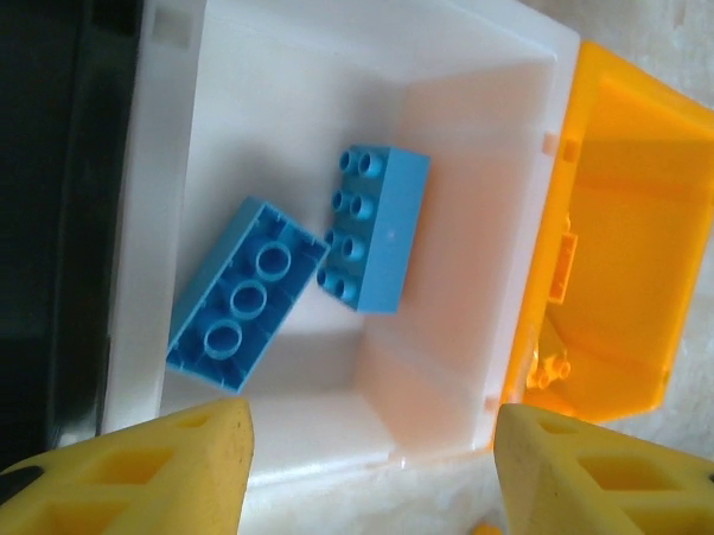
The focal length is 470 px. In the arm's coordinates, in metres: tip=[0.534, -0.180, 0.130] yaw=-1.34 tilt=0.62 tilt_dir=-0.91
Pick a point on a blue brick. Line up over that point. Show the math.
Blue brick: at (228, 316)
Where the gripper would land: (243, 309)
Error right in the image ≈ -0.005 m
Error up in the image ≈ -0.003 m
Image right, in the arm's axes = (cos(yaw), sin(yaw)) = (cos(-1.34), sin(-1.34)) = (0.229, -0.973)
Image up, in the arm's axes = (-sin(yaw), cos(yaw)) = (0.973, 0.229)
Move = error right * image right + error up * image up = -0.005 * (0.229, -0.973) + (-0.003) * (0.973, 0.229) = (-0.004, 0.004) m
New position = tip + move = (0.534, -0.180) + (-0.004, 0.004) = (0.530, -0.176) m
Distance to move = sqrt((-0.004)^2 + 0.004^2) = 0.006 m
Lined up before the move (within 0.02 m)? 0.006 < 0.02, so yes
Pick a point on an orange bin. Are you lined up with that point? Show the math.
Orange bin: at (644, 154)
Where the gripper would land: (243, 309)
Error right in the image ≈ 0.189 m
Error up in the image ≈ 0.053 m
Image right, in the arm's axes = (cos(yaw), sin(yaw)) = (cos(-1.34), sin(-1.34)) = (0.229, -0.973)
Image up, in the arm's axes = (-sin(yaw), cos(yaw)) = (0.973, 0.229)
Move = error right * image right + error up * image up = 0.189 * (0.229, -0.973) + 0.053 * (0.973, 0.229) = (0.095, -0.172) m
New position = tip + move = (0.534, -0.180) + (0.095, -0.172) = (0.629, -0.352) m
Distance to move = sqrt(0.095^2 + (-0.172)^2) = 0.196 m
Lined up (within 0.02 m)? 0.196 >= 0.02, so no
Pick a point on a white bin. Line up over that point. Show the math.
White bin: at (299, 63)
Where the gripper would land: (243, 309)
Error right in the image ≈ 0.031 m
Error up in the image ≈ 0.086 m
Image right, in the arm's axes = (cos(yaw), sin(yaw)) = (cos(-1.34), sin(-1.34)) = (0.229, -0.973)
Image up, in the arm's axes = (-sin(yaw), cos(yaw)) = (0.973, 0.229)
Move = error right * image right + error up * image up = 0.031 * (0.229, -0.973) + 0.086 * (0.973, 0.229) = (0.091, -0.010) m
New position = tip + move = (0.534, -0.180) + (0.091, -0.010) = (0.625, -0.190) m
Distance to move = sqrt(0.091^2 + (-0.010)^2) = 0.092 m
Lined up before the move (within 0.02 m)? 0.092 >= 0.02, so no
